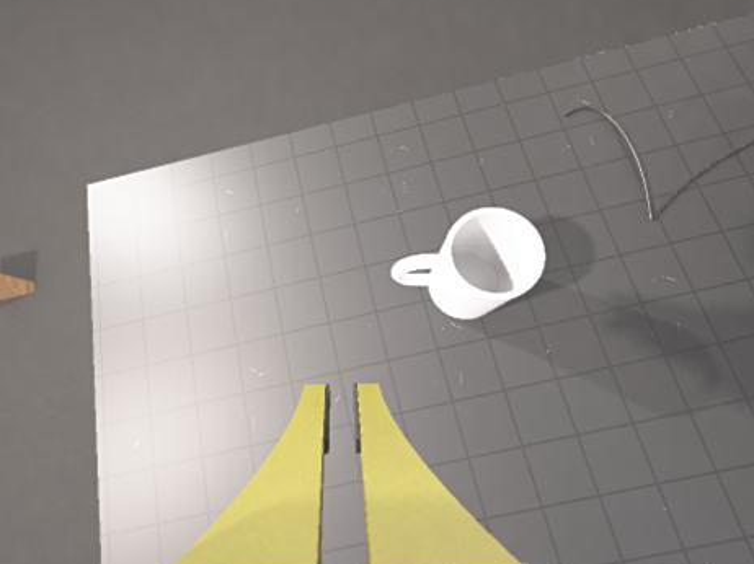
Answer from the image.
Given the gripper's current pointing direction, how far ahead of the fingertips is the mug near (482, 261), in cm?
26.3cm
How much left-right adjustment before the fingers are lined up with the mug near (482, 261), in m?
Right by 0.138m
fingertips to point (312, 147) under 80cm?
Yes
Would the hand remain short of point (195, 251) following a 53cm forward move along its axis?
No
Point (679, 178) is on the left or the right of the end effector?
Right
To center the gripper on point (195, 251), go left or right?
Left
